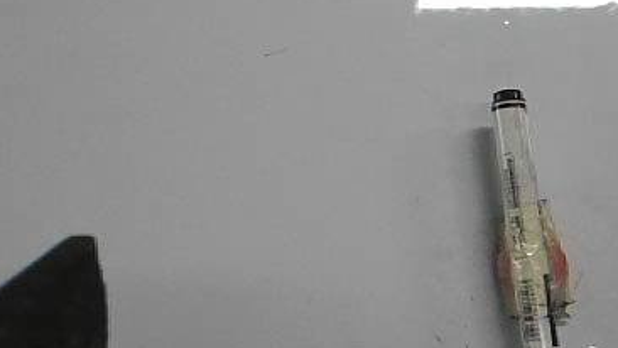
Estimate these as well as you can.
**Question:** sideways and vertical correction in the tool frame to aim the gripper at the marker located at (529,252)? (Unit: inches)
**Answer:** right 2.6; down 4.8

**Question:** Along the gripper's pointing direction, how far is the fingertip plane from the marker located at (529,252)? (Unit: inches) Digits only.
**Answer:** 7.8

